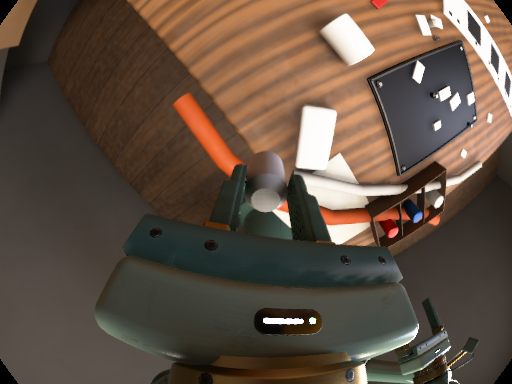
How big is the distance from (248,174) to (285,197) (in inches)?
1.42

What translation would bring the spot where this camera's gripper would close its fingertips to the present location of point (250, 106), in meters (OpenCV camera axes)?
(-0.020, -0.158, 0.184)

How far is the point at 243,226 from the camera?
3.446ft

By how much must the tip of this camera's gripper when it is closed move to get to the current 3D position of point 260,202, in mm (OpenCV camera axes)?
(-6, 18, -12)

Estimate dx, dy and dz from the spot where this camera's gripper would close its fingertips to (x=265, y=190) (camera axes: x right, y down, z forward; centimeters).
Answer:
(-0.3, 0.9, -1.8)

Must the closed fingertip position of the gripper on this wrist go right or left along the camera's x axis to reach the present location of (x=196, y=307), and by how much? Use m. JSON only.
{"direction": "left", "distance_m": 0.025}

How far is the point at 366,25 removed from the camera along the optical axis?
8.43 inches

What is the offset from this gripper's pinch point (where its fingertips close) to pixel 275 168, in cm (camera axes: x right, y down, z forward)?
(0.6, -0.9, -0.3)

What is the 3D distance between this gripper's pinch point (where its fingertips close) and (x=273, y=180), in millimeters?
16

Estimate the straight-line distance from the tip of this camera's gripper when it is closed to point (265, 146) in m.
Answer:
0.245

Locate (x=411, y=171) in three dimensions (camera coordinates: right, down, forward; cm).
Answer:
(43.4, -5.7, 38.3)

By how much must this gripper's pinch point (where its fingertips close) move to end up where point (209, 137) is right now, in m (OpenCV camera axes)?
(-0.100, -0.096, 0.188)

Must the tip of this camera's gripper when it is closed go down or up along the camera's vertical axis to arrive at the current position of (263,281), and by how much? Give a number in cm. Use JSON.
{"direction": "down", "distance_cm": 3.8}

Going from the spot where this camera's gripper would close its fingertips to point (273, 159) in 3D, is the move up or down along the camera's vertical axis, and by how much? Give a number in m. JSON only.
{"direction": "up", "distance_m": 0.019}

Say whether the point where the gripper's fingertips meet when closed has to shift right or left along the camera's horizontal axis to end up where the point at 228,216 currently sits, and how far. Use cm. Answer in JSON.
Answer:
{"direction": "left", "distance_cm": 2.3}

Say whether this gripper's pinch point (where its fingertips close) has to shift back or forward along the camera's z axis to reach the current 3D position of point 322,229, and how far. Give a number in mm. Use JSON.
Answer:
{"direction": "back", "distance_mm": 58}

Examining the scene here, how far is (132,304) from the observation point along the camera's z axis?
34 mm

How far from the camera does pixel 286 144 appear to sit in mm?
376

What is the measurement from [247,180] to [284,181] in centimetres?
2.9

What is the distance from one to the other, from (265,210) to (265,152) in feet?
0.203
